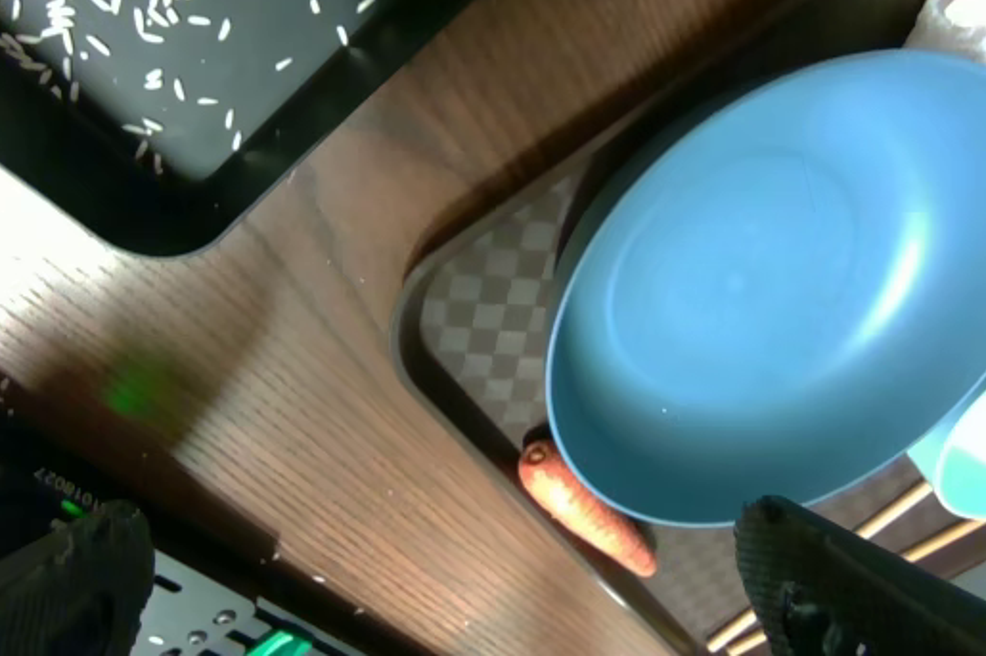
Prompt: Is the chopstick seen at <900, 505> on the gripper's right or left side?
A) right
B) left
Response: A

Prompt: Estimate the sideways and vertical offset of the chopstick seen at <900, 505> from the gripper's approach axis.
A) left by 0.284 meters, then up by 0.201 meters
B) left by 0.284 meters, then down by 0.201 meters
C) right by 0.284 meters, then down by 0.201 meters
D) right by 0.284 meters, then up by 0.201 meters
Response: C

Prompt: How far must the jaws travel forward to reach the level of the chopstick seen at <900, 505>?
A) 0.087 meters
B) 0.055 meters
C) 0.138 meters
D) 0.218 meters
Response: D

